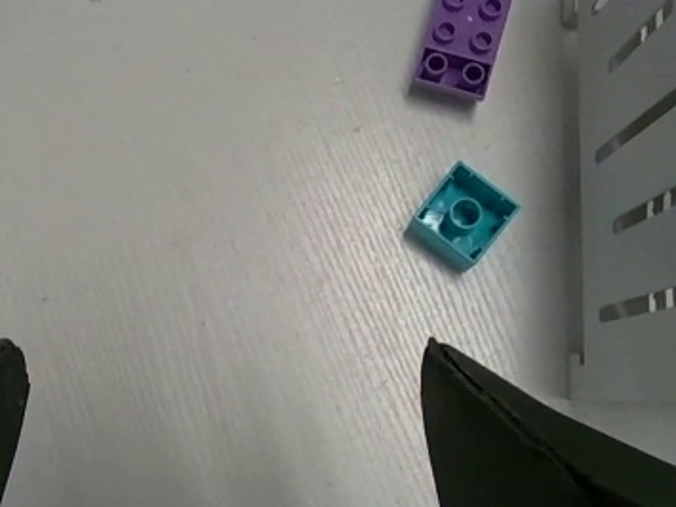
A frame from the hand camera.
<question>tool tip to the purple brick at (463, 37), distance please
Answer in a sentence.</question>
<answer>Distance is 23 cm.</answer>
